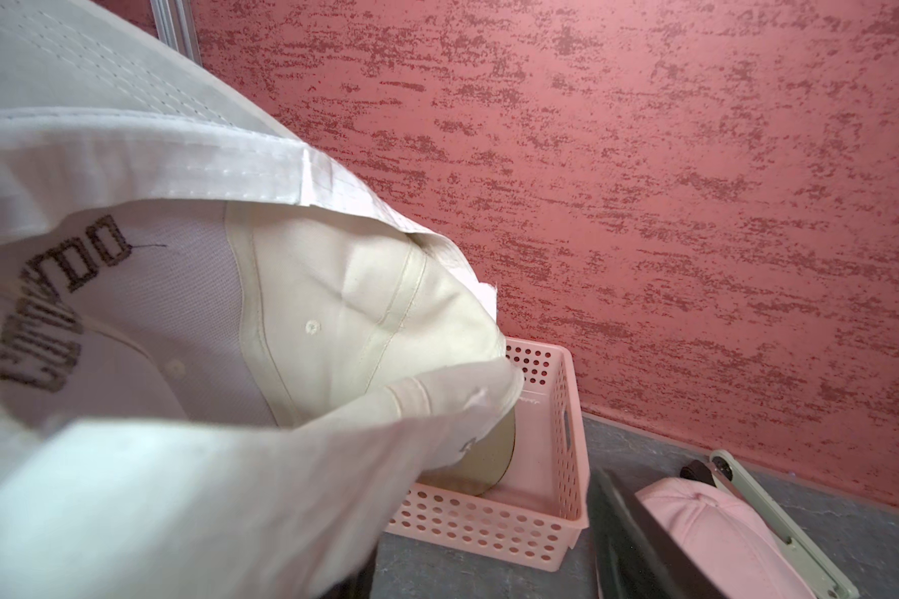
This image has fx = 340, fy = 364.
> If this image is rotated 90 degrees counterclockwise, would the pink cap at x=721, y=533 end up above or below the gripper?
Above.
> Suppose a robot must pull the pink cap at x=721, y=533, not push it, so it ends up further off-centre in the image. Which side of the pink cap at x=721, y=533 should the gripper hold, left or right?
Right.
